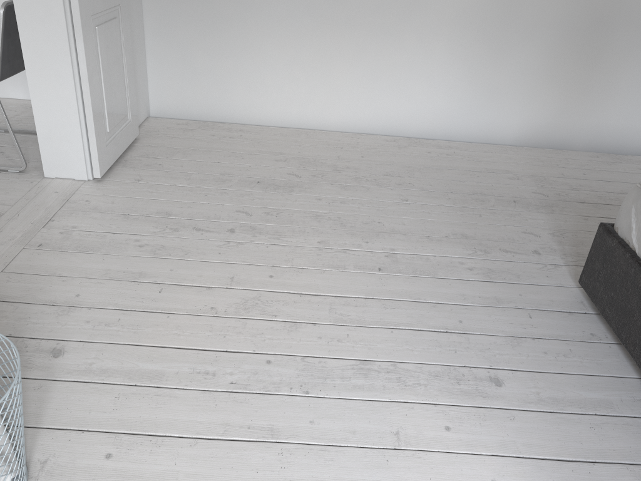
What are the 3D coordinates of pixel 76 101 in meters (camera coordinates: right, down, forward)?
(-1.14, -0.64, 2.60)

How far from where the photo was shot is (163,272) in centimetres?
215

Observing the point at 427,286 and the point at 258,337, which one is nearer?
the point at 258,337

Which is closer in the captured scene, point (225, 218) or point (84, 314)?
point (84, 314)

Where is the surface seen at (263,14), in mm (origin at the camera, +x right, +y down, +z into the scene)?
(-358, -1398, 3468)

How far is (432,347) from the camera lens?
1.89 m

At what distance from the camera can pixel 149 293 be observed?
2027mm

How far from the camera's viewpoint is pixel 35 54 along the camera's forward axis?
2.50m

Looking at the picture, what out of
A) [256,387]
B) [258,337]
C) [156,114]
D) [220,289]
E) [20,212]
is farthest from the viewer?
[156,114]

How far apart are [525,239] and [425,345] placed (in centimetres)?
102

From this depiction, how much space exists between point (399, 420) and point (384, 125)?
2.58 metres

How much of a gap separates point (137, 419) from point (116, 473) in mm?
172

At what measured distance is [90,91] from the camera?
2.57 m

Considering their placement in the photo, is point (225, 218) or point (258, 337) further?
point (225, 218)

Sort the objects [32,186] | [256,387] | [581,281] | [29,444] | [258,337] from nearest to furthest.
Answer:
[29,444] < [256,387] < [258,337] < [581,281] < [32,186]

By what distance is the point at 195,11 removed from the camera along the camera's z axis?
346 cm

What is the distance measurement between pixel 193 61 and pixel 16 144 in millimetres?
1291

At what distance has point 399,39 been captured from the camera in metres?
3.54

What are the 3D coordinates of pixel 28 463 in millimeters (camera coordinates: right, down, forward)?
(-725, 559, 1379)

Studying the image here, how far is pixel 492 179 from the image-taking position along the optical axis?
3248 mm

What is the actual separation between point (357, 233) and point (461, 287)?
0.55 meters

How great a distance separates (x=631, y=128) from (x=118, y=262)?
346 cm

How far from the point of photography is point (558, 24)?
3.48m
